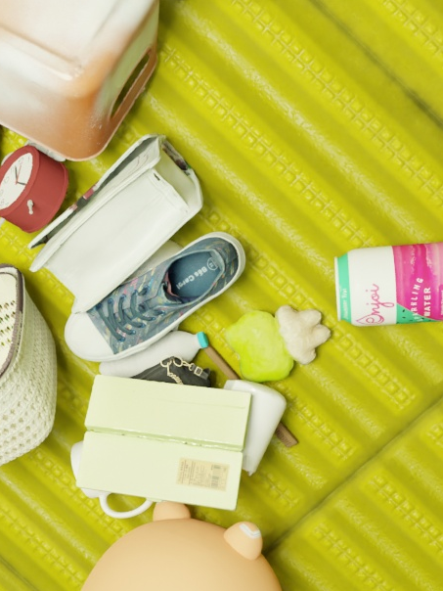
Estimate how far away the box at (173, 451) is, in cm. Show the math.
Edges: (83, 435), (243, 455)
Actual size ≈ 18.2 cm
Apparent size = √((243 - 83)² + (455 - 435)²) = 161 px
Focal length ≈ 900 px
Distance = focal length × actual size / apparent size = 900 × 18.2 / 161 = 101.7 cm
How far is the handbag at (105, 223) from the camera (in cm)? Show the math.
Edges: (32, 271), (169, 142)
Actual size ≈ 21.4 cm
Apparent size = √((169 - 32)² + (271 - 142)²) = 188 px
Distance = focal length × actual size / apparent size = 900 × 21.4 / 188 = 102.4 cm
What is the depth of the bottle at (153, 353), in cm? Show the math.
Edges: (100, 373), (207, 338)
Actual size ≈ 13.9 cm
Apparent size = √((207 - 100)² + (373 - 338)²) = 113 px
Distance = focal length × actual size / apparent size = 900 × 13.9 / 113 = 110.7 cm
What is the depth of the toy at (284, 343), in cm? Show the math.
Edges: (223, 335), (331, 335)
Actual size ≈ 12.8 cm
Apparent size = 331 - 223 = 108 px
Distance = focal length × actual size / apparent size = 900 × 12.8 / 108 = 106.7 cm
